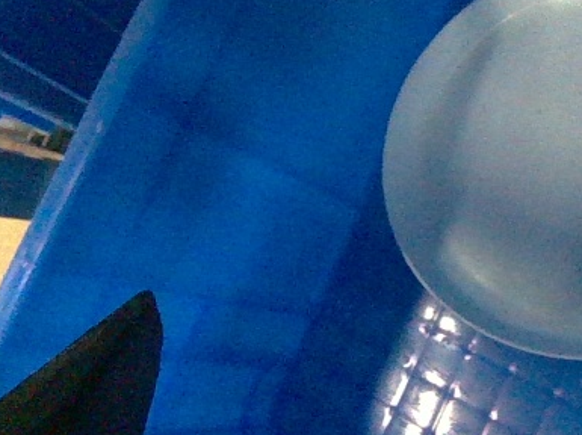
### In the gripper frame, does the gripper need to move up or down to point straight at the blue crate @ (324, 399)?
down

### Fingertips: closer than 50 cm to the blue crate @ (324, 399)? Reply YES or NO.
YES

